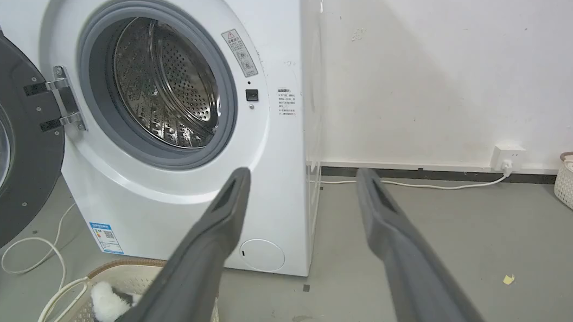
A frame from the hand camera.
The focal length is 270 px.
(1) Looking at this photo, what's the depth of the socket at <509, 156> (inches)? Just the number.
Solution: 35.8
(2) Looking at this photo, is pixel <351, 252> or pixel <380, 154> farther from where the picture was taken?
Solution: pixel <380, 154>
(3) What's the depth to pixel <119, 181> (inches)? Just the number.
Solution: 25.0
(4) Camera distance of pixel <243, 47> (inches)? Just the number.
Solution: 17.8
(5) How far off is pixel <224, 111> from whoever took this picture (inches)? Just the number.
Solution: 19.9
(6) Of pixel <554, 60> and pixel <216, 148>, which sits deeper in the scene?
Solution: pixel <554, 60>
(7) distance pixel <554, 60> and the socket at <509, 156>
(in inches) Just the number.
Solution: 13.2
